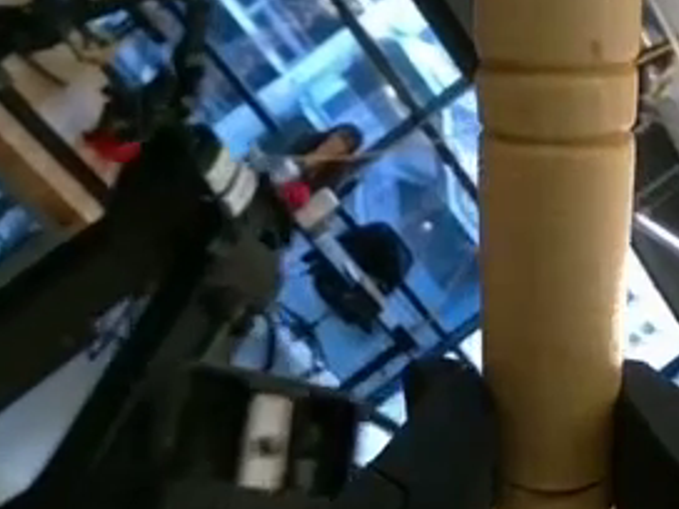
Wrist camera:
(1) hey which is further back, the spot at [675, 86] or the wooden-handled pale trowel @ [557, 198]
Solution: The spot at [675, 86].
